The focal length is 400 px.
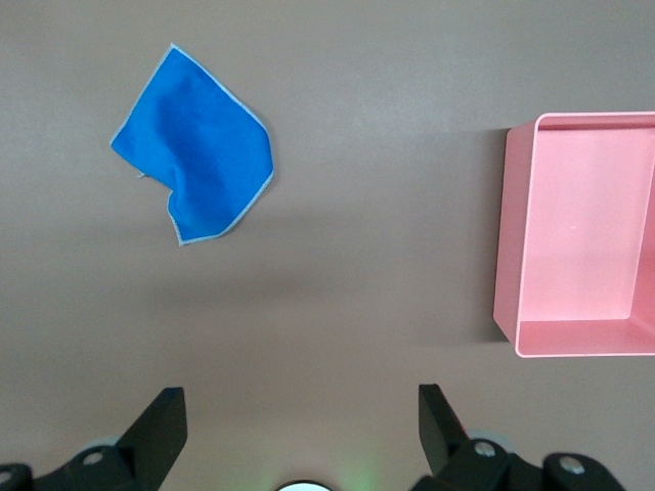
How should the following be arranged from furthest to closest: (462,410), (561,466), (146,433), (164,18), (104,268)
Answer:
(462,410)
(104,268)
(164,18)
(146,433)
(561,466)

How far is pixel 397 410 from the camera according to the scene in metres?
0.674

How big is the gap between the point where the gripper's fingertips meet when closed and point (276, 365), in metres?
0.517

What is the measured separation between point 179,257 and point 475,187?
46.6cm

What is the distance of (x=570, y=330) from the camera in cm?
59.9

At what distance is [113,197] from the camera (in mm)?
599

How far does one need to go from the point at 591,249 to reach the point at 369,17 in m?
0.478

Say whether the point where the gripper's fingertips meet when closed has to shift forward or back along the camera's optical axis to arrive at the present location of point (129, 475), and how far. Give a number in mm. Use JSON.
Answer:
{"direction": "back", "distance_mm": 67}

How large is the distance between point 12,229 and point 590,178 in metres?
0.885

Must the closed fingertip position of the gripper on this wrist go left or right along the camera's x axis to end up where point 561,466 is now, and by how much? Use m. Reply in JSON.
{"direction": "right", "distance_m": 0.067}

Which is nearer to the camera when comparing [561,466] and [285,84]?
[561,466]

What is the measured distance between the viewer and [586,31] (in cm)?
54.4

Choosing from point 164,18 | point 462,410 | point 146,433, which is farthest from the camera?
point 462,410

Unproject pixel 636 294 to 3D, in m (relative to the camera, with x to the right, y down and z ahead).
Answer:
(0.485, 0.074, 0.620)

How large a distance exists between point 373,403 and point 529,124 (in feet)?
1.607

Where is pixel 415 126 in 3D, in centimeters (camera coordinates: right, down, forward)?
(12.4, -17.5, 57.3)

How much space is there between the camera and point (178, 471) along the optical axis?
2.308 feet

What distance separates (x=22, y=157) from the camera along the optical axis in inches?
23.06

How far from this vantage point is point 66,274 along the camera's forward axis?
0.625 m

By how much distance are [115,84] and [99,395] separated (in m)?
0.507

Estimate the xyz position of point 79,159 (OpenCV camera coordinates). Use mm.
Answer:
(-374, -132, 586)

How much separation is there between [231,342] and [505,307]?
42.9 centimetres

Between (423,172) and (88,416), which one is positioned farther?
(88,416)

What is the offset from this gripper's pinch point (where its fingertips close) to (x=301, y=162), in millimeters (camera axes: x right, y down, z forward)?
(-31, -185, 422)

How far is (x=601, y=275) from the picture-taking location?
0.618 m

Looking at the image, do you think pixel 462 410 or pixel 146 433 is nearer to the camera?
pixel 146 433

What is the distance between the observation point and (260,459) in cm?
69.7
